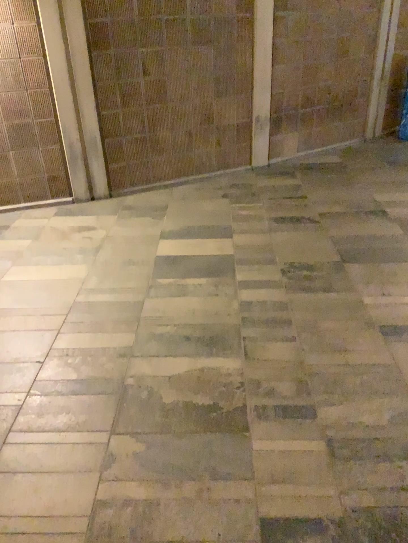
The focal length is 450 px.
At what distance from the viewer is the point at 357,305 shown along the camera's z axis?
271 cm

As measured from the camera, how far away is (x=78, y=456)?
185cm

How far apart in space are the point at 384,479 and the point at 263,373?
0.71 m

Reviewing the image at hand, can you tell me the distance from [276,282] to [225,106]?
2.54 meters

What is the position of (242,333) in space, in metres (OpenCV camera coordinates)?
(0.22, 0.38, 2.53)

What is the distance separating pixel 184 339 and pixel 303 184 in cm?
279

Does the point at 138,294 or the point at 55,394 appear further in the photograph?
the point at 138,294

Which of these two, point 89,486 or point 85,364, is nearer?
point 89,486

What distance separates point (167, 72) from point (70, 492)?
3.81m

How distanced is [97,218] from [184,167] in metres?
1.28

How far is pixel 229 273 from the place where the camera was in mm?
3125

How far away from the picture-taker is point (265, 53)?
475 cm

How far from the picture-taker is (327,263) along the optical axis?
3.19 metres

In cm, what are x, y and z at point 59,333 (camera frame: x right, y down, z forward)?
(-83, 39, 260)

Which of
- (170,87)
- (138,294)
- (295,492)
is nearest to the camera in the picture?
(295,492)

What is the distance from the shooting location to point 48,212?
14.0 ft

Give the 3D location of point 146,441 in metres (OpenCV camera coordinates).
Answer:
(-0.24, 0.74, 1.90)

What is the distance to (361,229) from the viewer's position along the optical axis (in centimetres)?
364

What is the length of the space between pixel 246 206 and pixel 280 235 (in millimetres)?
716

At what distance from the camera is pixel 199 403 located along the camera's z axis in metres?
2.08

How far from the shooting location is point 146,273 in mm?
3166

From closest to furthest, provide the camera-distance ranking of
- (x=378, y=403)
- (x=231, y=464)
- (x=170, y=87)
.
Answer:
(x=231, y=464)
(x=378, y=403)
(x=170, y=87)
